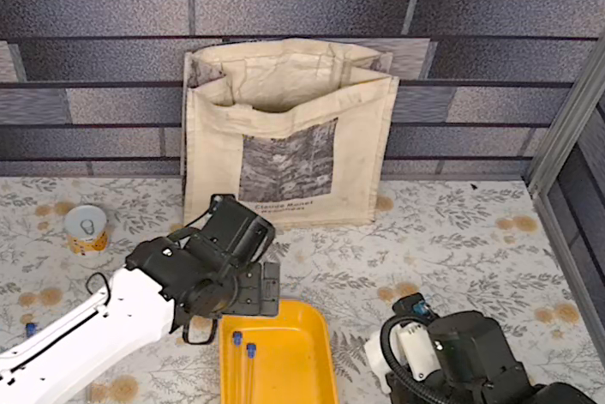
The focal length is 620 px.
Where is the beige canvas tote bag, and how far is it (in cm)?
(285, 133), 95.0 cm
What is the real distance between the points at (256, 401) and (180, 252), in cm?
42.0
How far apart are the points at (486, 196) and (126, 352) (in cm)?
91.8
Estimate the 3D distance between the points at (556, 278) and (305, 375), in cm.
49.5
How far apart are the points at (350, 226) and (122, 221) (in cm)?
42.8
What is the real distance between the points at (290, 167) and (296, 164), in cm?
1.4
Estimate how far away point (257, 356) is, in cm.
98.9
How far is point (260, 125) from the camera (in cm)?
94.0
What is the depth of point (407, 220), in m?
1.18
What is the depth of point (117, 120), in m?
1.17
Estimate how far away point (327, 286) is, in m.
1.08
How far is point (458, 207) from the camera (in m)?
1.20
